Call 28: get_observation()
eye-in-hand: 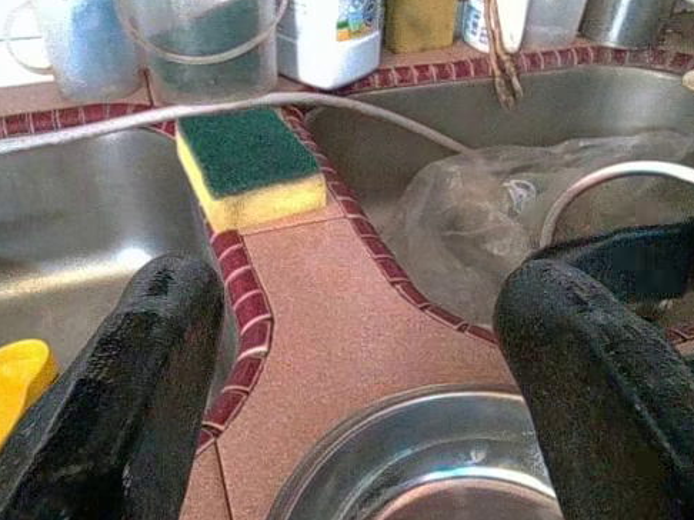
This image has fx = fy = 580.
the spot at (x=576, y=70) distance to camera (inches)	21.9
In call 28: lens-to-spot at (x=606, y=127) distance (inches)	23.0
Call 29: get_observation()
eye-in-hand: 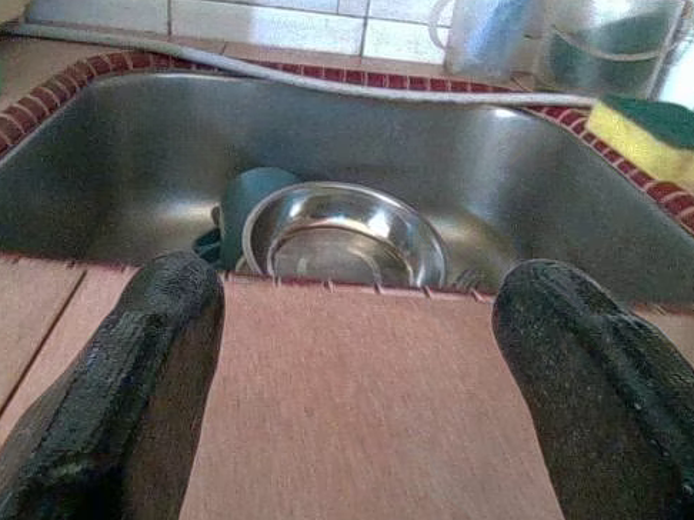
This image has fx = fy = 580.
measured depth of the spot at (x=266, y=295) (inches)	8.2
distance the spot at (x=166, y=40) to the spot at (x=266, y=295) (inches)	15.7
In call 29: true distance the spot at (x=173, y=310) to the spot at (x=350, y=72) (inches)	18.2
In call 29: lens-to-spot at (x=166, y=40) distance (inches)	20.3
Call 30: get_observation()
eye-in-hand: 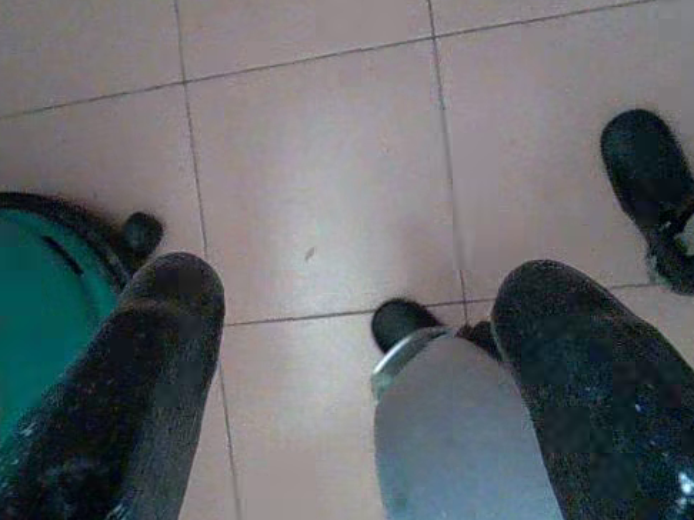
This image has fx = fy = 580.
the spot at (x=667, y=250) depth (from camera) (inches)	22.9
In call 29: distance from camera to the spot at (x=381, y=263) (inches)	16.8
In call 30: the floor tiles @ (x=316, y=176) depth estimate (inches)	25.5
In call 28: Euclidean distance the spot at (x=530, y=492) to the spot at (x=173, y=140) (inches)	12.9
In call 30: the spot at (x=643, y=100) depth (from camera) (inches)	23.7
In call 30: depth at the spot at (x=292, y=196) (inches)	25.6
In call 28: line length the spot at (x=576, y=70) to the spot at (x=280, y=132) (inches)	13.6
